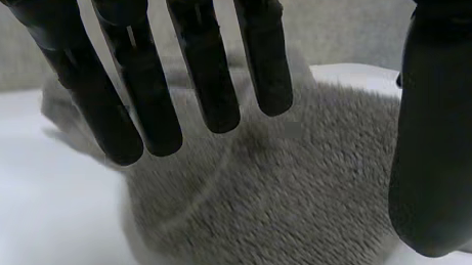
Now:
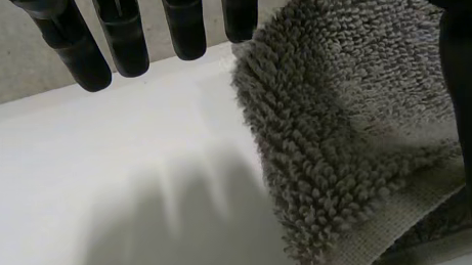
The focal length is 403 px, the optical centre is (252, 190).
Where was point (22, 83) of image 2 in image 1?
out of view
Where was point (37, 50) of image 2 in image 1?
out of view
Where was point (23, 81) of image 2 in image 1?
out of view
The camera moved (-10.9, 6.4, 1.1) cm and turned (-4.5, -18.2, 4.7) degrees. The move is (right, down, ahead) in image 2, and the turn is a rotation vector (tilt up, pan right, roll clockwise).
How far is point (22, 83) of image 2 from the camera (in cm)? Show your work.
Same point in image 1: out of view, so can't triangulate
Depth by eye ≈ 61.5 cm
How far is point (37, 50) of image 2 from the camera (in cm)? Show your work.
Same point in image 1: out of view, so can't triangulate
Depth by eye ≈ 60.3 cm
